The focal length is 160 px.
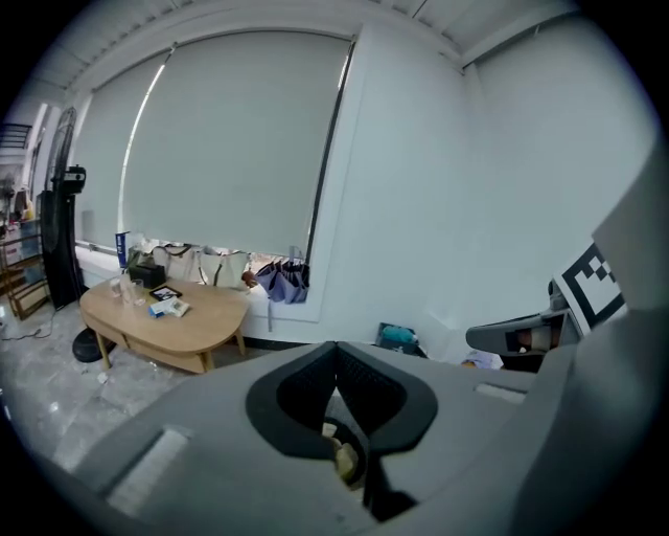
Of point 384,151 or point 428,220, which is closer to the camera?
point 384,151

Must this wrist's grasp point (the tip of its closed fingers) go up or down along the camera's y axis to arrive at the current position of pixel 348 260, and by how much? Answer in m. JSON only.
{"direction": "up", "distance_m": 0.081}

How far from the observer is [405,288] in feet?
3.382

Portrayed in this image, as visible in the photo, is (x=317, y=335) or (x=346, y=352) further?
(x=317, y=335)

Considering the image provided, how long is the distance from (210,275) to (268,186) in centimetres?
62.7

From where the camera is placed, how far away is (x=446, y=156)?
2.739ft

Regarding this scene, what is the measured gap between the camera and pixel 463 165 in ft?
2.852

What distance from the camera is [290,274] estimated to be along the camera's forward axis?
89.2 cm

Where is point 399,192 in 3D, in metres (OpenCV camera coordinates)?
(0.397, -0.435, 0.855)

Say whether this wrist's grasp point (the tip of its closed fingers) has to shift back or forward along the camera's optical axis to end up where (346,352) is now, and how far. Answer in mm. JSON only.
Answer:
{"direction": "back", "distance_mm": 21}

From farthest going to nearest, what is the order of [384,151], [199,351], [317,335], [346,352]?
[317,335] > [384,151] > [199,351] > [346,352]

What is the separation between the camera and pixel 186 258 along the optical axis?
0.770 meters

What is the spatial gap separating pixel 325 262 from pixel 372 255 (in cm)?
28.6

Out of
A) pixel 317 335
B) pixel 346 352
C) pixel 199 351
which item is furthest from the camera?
pixel 317 335

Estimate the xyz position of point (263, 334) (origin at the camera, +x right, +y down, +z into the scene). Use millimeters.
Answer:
(-452, 454, 932)

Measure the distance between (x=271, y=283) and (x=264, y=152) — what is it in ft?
2.608

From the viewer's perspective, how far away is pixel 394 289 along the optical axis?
1018 mm

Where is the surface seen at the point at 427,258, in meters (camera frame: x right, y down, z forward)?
(0.648, -0.047, 1.000)

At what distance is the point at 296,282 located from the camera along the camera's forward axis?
85.1 cm

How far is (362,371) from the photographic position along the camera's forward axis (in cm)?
7.6

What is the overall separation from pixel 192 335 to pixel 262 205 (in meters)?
0.776

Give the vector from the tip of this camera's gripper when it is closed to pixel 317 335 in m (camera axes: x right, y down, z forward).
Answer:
(-0.117, 0.423, 0.899)

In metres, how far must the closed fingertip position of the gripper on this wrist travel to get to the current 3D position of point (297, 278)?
0.781

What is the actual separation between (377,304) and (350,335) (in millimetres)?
296

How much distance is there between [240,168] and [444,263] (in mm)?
1543

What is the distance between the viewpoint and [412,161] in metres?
0.815

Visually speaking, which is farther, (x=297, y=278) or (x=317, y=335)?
(x=317, y=335)
